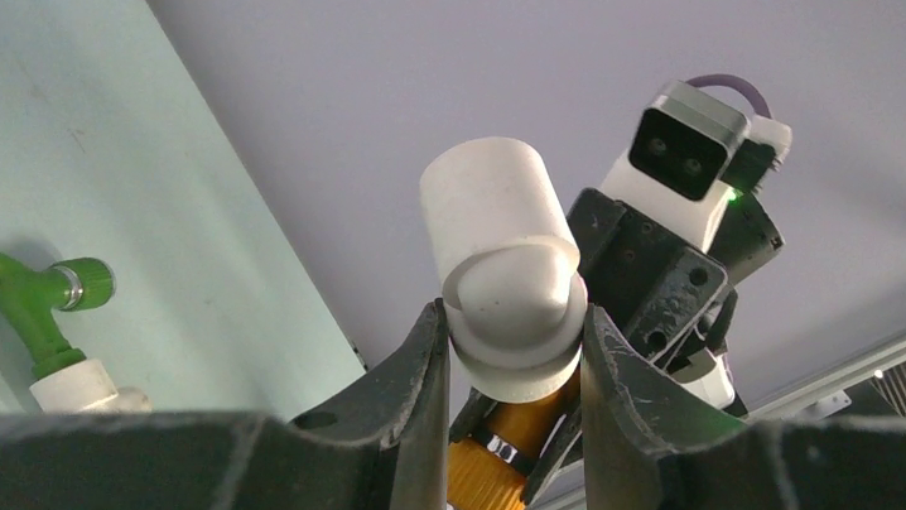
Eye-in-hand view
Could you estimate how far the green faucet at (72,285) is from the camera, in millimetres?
374 millimetres
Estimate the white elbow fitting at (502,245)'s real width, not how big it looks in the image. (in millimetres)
32 millimetres
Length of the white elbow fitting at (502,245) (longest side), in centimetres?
6.5 centimetres
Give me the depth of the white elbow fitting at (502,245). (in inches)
4.6 inches
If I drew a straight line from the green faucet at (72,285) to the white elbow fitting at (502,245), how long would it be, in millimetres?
407 millimetres
